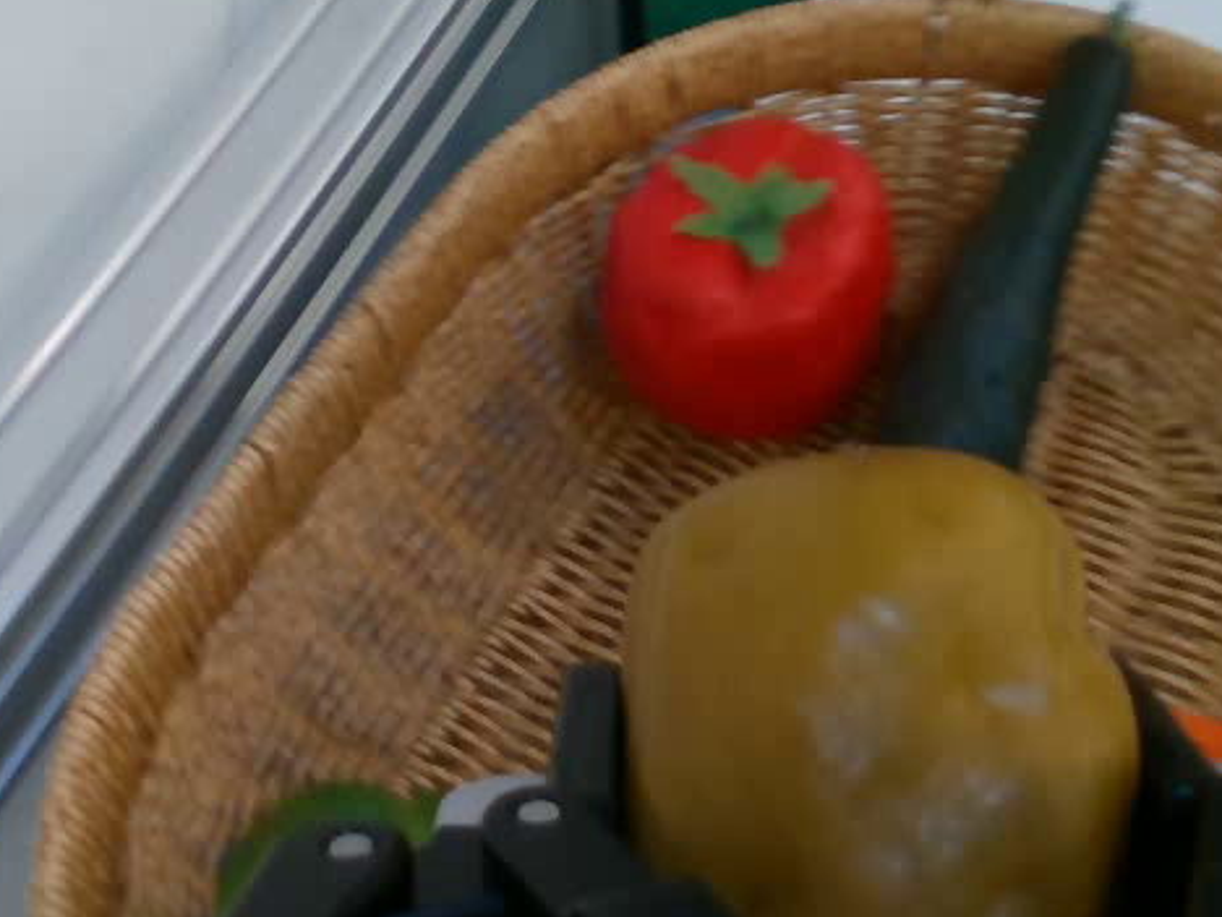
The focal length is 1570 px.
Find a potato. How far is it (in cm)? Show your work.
Position in the image: (860, 724)
Endpoints: (630, 715), (1131, 715)
Apparent span = 1131 - 630 = 501 px
True span: about 4.8 cm
Distance = focal length * true span / apparent span = 1570 * 4.8 / 501 = 15.0 cm
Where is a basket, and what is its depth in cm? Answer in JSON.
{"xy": [314, 515], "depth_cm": 35.7}
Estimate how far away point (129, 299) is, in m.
0.500
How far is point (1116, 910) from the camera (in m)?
0.151
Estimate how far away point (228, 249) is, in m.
0.509
